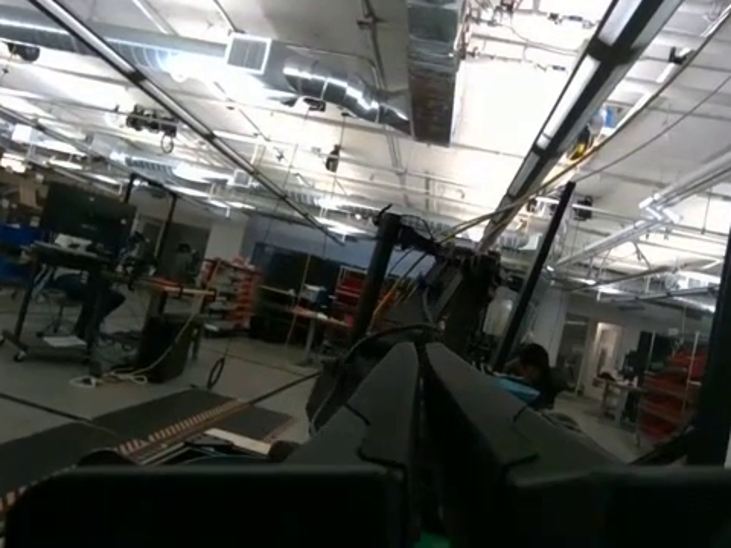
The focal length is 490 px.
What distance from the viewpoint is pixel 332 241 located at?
16.536 feet

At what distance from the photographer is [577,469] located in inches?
2.16

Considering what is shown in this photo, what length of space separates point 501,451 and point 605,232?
4.808 metres

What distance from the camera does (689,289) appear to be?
4.338 m

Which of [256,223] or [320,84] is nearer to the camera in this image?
[320,84]

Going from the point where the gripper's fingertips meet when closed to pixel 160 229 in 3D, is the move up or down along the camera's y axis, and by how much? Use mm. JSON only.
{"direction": "up", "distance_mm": 451}

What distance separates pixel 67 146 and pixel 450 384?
5.790 m

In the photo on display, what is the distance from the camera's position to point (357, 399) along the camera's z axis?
0.077 metres

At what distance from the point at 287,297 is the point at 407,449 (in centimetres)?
491.7

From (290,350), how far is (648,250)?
347.6 centimetres

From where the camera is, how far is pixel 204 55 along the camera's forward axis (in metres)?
3.227

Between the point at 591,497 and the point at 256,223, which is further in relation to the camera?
the point at 256,223

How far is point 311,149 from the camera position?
16.143 feet

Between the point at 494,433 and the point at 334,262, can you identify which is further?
the point at 334,262

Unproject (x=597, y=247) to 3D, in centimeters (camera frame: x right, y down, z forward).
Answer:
(207.6, -23.8, 434.9)

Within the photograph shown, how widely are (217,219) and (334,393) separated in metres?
4.927

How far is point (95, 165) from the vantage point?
499.0 centimetres

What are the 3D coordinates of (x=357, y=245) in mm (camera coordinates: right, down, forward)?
(-81, -286, 5032)

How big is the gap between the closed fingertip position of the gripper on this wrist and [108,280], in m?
4.102

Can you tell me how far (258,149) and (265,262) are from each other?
113.0cm

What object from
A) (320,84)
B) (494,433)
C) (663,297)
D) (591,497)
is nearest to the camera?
(591,497)

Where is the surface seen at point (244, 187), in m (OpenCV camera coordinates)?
(-1.212, -0.864, 4.986)

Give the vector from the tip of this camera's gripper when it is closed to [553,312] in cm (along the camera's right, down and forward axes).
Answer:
(175.7, 34.5, 447.9)

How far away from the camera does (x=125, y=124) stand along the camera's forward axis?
15.908 ft

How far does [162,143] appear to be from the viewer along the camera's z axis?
4.862 metres

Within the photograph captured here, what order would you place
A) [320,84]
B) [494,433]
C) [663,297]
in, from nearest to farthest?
[494,433]
[320,84]
[663,297]

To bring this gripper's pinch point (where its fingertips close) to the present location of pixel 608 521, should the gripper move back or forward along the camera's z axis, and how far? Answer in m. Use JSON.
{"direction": "back", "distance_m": 0.073}
